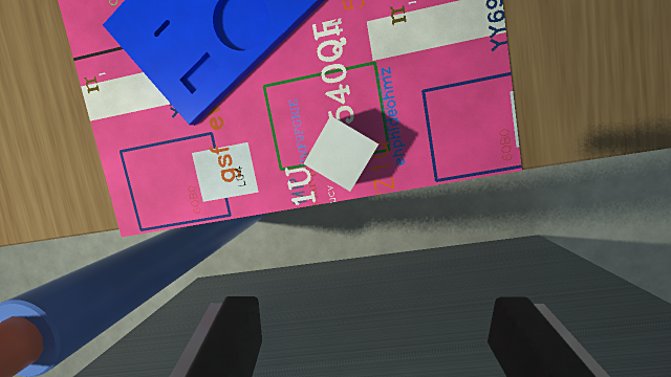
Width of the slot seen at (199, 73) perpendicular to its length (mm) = 18
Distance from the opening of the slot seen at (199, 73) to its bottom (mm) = 7
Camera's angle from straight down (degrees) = 9
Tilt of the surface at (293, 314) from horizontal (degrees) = 90
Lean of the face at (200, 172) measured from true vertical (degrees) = 90
